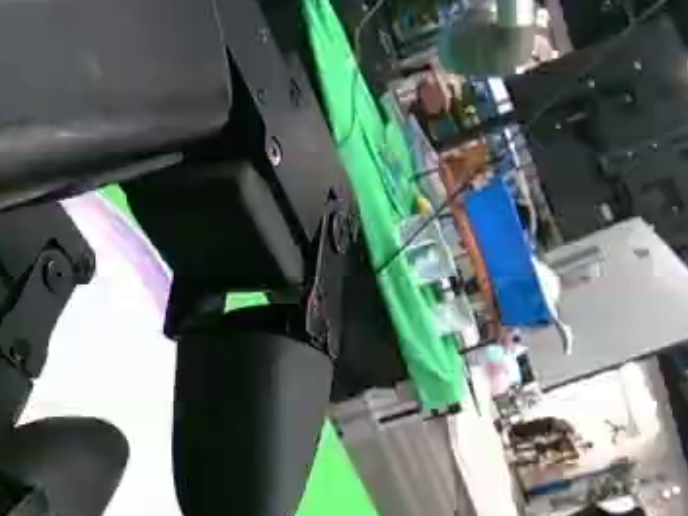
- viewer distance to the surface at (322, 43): 1.1 meters
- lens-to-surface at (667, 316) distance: 2.2 meters
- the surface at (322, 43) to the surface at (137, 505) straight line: 0.9 meters
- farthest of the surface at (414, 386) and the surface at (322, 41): The surface at (414, 386)
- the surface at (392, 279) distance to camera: 1.2 meters
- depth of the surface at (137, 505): 0.3 meters
